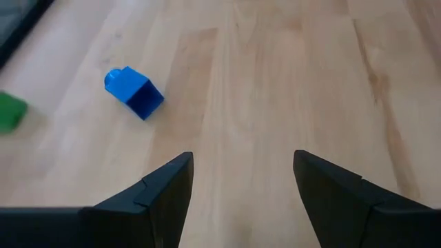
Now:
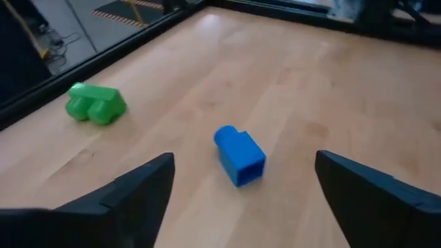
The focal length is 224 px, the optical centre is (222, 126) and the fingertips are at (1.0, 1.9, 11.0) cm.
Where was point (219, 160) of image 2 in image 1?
[123, 105]
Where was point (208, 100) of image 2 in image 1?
[102, 59]
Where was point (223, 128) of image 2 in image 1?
[108, 74]
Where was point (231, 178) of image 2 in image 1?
[137, 114]
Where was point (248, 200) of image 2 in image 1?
[156, 126]
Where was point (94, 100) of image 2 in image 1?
out of view
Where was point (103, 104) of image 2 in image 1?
out of view
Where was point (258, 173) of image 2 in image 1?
[158, 100]
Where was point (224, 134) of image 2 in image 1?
[110, 78]
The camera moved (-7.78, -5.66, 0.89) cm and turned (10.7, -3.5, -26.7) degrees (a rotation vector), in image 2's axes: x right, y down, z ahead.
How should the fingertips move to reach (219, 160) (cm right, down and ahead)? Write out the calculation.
In image 1: (123, 105)
Lens distortion: small
With the camera's turn undone = (123, 105) rotated by (-10.7, 3.5, 26.7) degrees = (150, 108)
Shift in x = 150 - 219 = -69 px
Pixels from centre = 150 - 222 = -72 px
Depth = (focal length · move right - pixels from centre · move ahead) / shift = (224 · (-7.78) - (-72) · 0.89) / (-69) = (-1742.72 - (-64.08)) / (-69) = -1678.64 / (-69) = 24.3 cm
Right of the camera = (x - centre x) · depth / focal length = (219 - 222) · 24.3 / 224 = -0.3 cm
Down from the camera = (y - centre y) · depth / focal length = (160 - 126) · 24.3 / 224 = 3.7 cm
Offset = (right, down, depth) - fingertips = (-0.3, 3.7, 24.3) - (1.0, 1.9, 11.0) = (-1.3, 1.8, 13.3) cm
If I closed now, would that point be between the fingertips? no
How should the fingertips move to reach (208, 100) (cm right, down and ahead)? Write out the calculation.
In image 1: (102, 59)
Lens distortion: small
With the camera's turn undone = (102, 59) rotated by (-10.7, 3.5, 26.7) degrees = (155, 63)
Shift in x = 155 - 208 = -53 px
Pixels from centre = 155 - 222 = -67 px
Depth = (focal length · move right - pixels from centre · move ahead) / shift = (224 · (-7.78) - (-67) · 0.89) / (-53) = (-1742.72 - (-59.63)) / (-53) = -1683.09 / (-53) = 31.8 cm
Right of the camera = (x - centre x) · depth / focal length = (208 - 222) · 31.8 / 224 = -2.0 cm
Down from the camera = (y - centre y) · depth / focal length = (100 - 126) · 31.8 / 224 = -3.7 cm
Offset = (right, down, depth) - fingertips = (-2.0, -3.7, 31.8) - (1.0, 1.9, 11.0) = (-3.0, -5.6, 20.8) cm
If I closed now, would that point be between the fingertips? no
